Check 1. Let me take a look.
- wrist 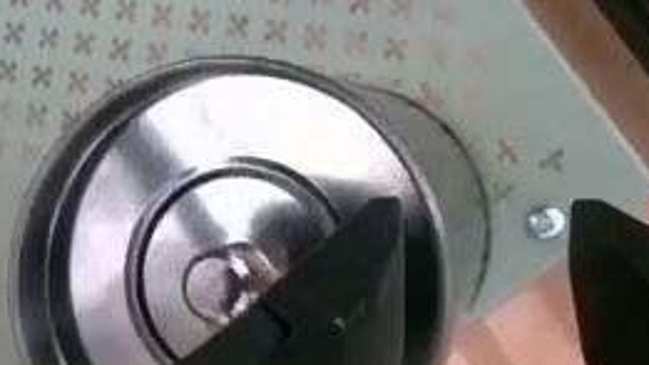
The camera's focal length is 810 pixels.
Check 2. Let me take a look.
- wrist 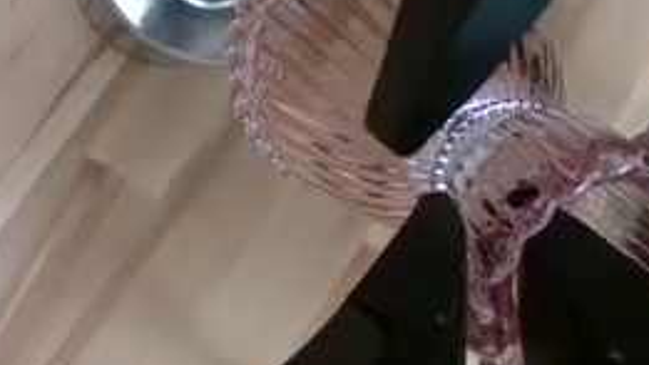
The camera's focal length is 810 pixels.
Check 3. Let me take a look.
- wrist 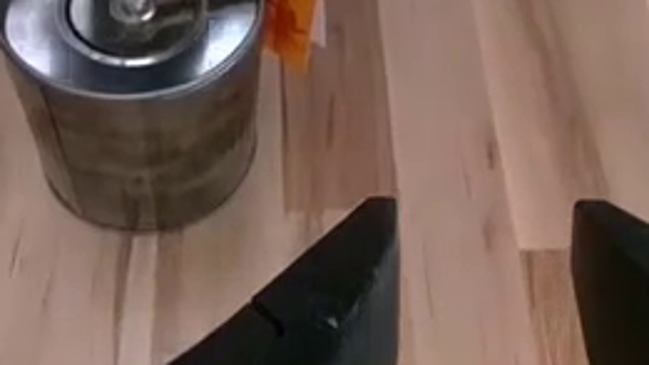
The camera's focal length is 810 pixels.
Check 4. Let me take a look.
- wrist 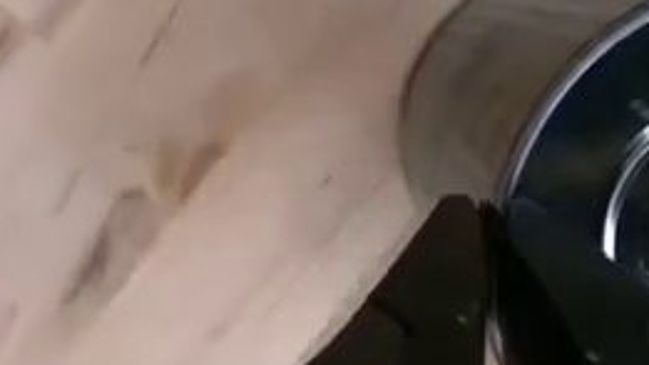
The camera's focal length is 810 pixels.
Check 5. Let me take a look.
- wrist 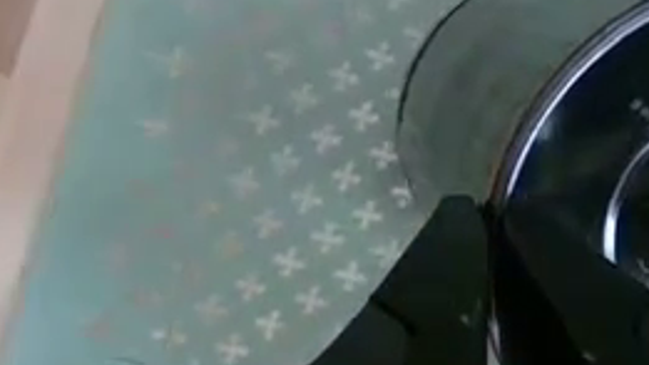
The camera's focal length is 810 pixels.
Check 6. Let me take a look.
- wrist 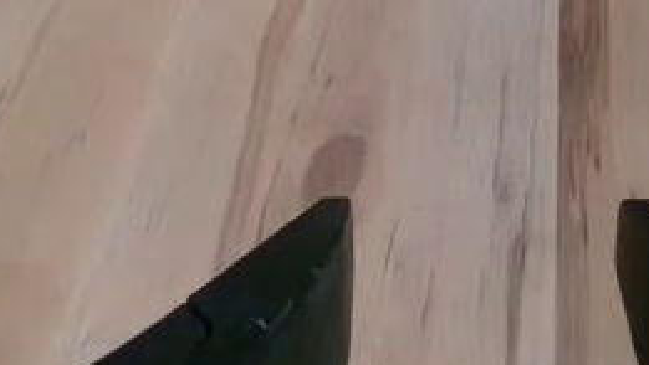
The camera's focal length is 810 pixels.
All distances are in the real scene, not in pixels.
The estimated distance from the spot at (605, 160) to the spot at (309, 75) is 10 centimetres.
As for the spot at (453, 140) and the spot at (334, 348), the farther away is the spot at (453, 140).
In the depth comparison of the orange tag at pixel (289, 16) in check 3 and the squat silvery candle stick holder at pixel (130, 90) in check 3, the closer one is the squat silvery candle stick holder.
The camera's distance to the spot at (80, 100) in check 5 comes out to 20 centimetres.
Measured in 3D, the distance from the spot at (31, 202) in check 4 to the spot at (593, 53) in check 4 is 13 centimetres.
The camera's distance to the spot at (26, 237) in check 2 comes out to 34 centimetres.
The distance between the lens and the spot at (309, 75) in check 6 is 27 centimetres.
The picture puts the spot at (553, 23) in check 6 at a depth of 26 centimetres.
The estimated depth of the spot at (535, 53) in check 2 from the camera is 13 centimetres.
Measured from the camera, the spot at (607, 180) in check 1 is 20 centimetres away.
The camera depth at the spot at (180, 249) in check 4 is 19 centimetres.
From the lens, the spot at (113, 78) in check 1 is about 24 centimetres away.
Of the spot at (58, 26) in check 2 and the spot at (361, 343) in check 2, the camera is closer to the spot at (361, 343) in check 2.
